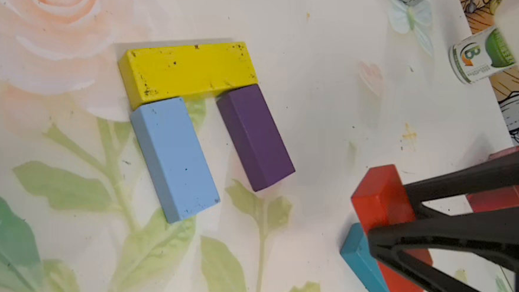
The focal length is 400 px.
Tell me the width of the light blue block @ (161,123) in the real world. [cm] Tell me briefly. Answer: Looks like 3.1 cm.
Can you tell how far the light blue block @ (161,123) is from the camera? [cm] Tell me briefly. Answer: 21.7 cm from the camera.
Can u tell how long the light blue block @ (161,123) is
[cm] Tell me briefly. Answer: I'd say 6.1 cm.
